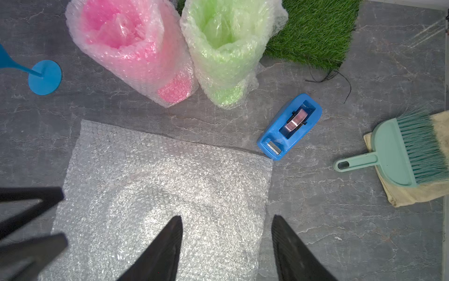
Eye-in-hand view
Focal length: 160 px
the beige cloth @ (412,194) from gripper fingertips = 39.3 centimeters
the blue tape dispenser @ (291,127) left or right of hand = Right
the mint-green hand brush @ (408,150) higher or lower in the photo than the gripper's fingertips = Higher
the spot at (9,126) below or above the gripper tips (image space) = Above
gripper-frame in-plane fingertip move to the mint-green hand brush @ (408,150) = Right: 33.7 centimeters, then down: 6.4 centimeters
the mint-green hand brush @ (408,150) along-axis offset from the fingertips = 19.1 centimeters
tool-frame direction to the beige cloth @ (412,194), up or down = Down
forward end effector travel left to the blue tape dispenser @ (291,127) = 18.5 centimeters
